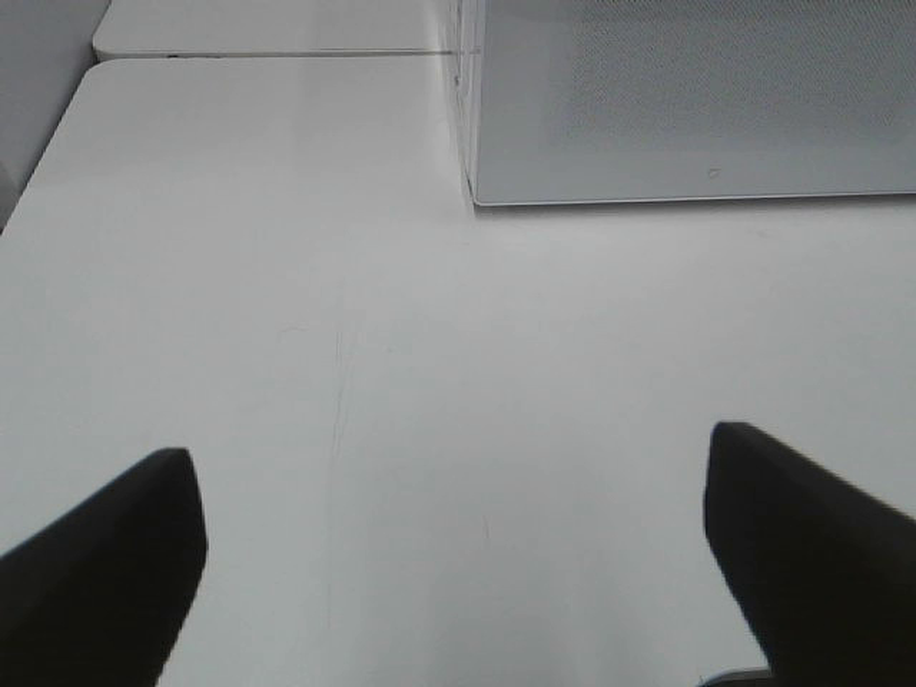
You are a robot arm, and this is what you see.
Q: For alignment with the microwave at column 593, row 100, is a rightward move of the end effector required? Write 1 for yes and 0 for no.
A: 1
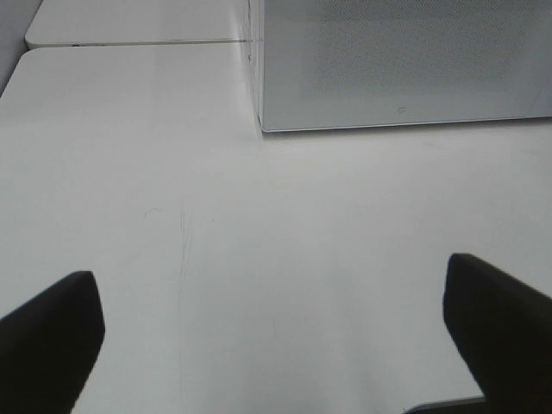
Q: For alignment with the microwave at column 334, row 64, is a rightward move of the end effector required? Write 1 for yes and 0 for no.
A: 1
